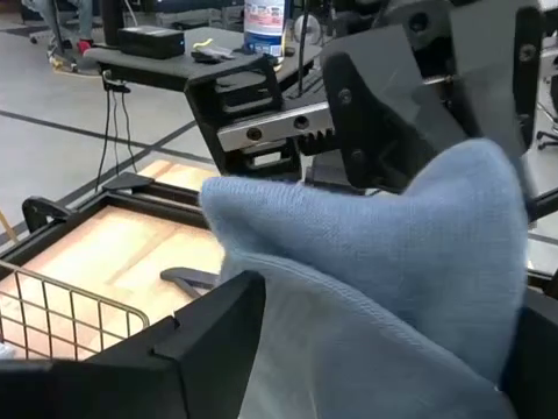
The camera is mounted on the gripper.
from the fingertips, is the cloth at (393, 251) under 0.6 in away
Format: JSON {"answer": false}
